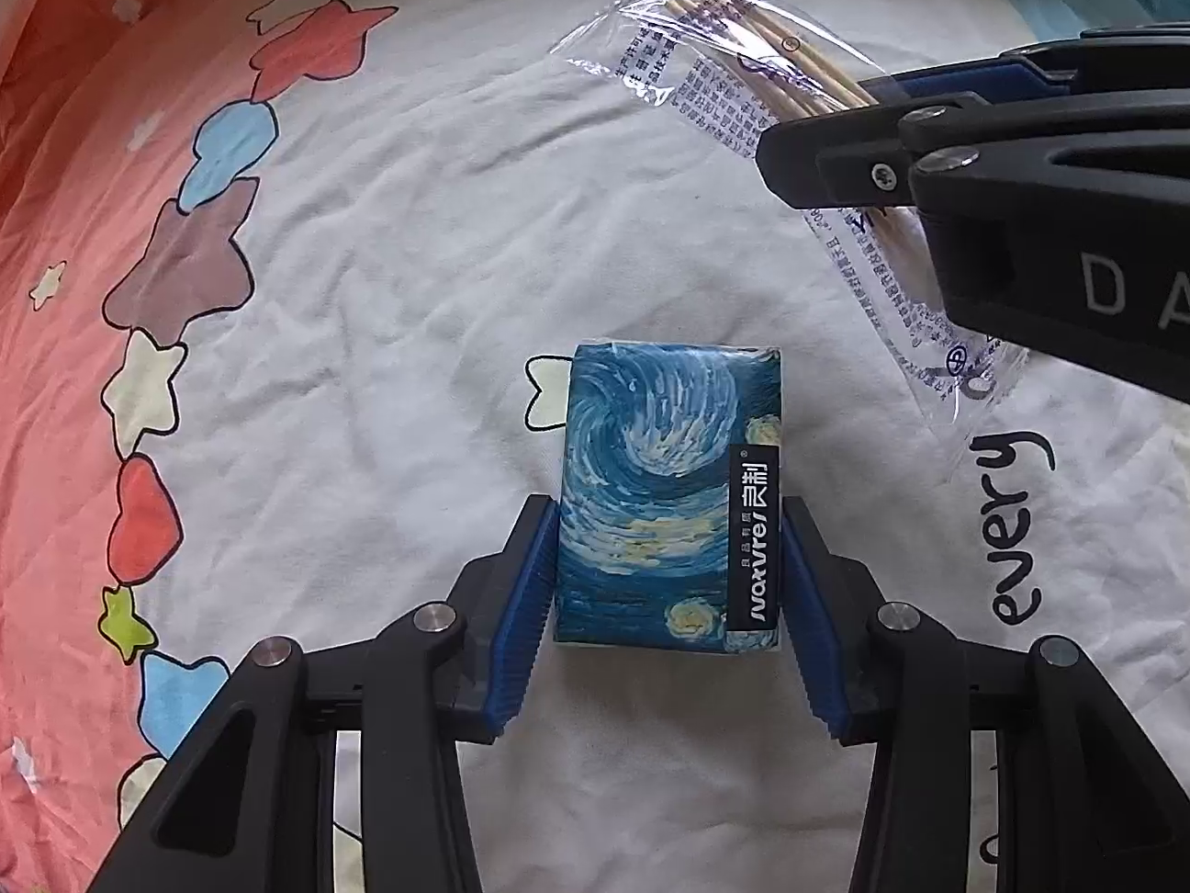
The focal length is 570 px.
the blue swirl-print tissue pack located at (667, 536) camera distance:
11 cm
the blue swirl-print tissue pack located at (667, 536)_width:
4 cm
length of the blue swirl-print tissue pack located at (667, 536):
6 cm
